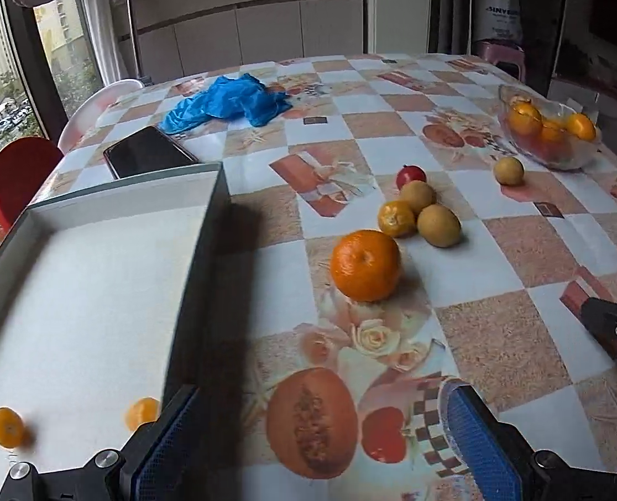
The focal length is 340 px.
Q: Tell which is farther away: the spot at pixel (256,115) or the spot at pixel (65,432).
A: The spot at pixel (256,115).
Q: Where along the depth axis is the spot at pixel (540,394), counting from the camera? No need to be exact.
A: 5 inches.
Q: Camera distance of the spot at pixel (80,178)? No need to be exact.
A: 13 inches.
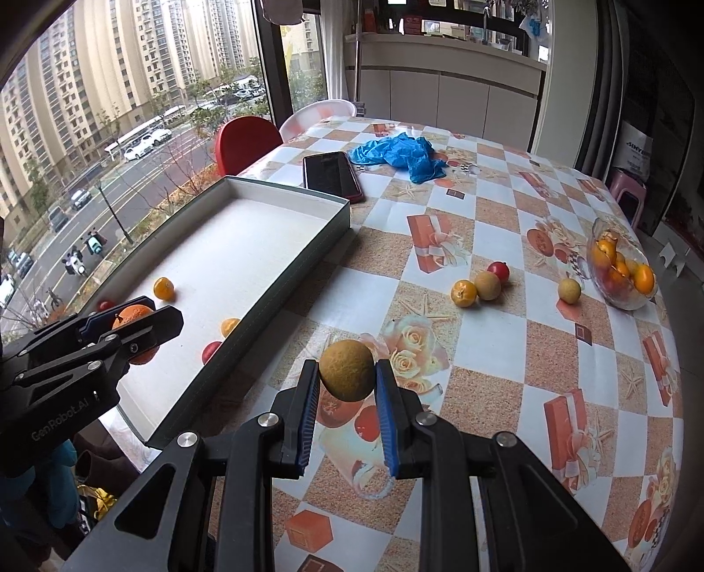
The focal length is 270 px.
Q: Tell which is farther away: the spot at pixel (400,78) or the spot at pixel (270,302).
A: The spot at pixel (400,78).
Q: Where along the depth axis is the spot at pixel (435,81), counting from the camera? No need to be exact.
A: 42 inches.
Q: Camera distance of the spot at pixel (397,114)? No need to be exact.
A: 53 inches.
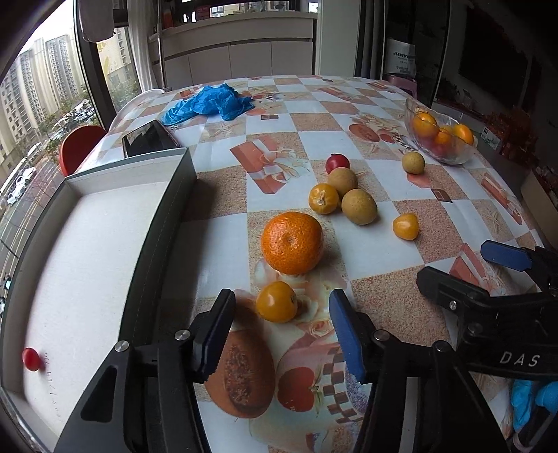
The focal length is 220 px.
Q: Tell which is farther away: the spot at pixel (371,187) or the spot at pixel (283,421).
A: The spot at pixel (371,187).
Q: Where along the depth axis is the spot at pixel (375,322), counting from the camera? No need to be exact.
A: 5 inches.
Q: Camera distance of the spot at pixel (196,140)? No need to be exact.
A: 10 inches.
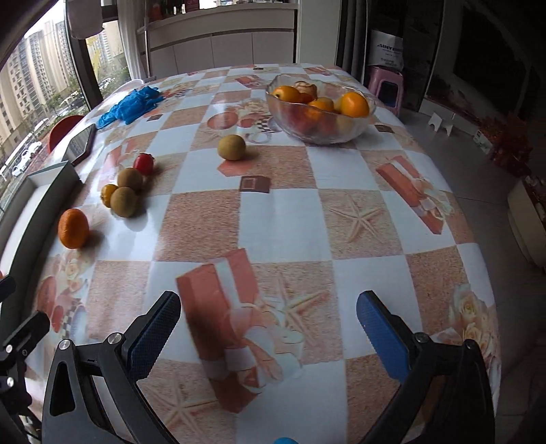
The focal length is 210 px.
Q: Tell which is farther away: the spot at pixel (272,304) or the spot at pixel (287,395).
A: The spot at pixel (272,304).
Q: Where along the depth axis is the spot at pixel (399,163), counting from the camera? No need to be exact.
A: 8 inches.
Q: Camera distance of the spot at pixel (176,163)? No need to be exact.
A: 8 inches.
